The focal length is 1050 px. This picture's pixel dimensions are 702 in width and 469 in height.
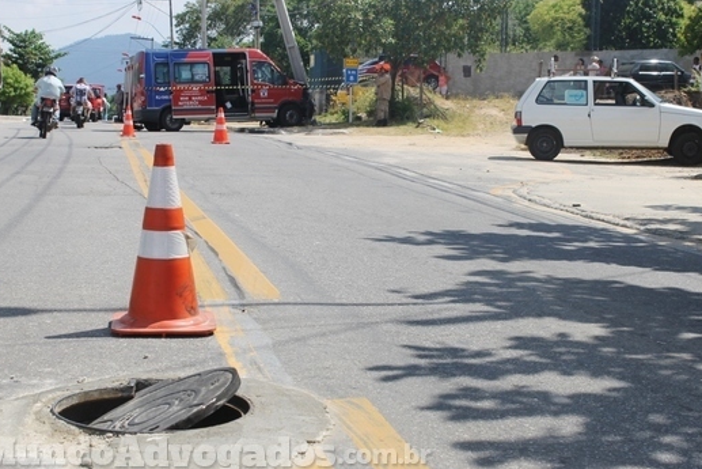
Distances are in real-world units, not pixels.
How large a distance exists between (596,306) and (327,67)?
132 feet

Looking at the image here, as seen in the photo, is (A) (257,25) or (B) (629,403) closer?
(B) (629,403)

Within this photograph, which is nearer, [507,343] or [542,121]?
[507,343]

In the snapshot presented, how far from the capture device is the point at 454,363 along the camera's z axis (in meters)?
5.39

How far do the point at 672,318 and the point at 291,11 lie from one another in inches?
2574

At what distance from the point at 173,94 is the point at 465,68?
1794 cm

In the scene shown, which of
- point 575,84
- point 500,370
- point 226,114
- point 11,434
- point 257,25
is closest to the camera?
point 11,434

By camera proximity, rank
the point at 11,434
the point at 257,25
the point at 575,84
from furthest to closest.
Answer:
the point at 257,25, the point at 575,84, the point at 11,434

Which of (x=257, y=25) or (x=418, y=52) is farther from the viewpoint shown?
(x=257, y=25)

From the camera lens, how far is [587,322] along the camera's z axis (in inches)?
252

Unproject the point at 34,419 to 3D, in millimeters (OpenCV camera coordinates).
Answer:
(-1279, 747, 4264)

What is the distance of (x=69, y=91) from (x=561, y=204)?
33.6m

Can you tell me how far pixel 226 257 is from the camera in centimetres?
808

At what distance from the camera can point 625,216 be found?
12.2m

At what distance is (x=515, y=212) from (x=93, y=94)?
36.8 metres

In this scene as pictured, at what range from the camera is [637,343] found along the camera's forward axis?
594 cm

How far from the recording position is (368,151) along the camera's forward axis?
898 inches

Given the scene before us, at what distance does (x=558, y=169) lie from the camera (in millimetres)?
19368

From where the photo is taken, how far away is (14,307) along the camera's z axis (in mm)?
6285

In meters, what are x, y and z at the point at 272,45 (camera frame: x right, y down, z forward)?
(-5.09, -12.20, 68.02)

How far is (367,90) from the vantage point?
125ft

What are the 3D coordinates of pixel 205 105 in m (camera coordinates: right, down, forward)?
(-4.51, -4.00, 32.69)

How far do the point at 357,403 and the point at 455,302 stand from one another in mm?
2333
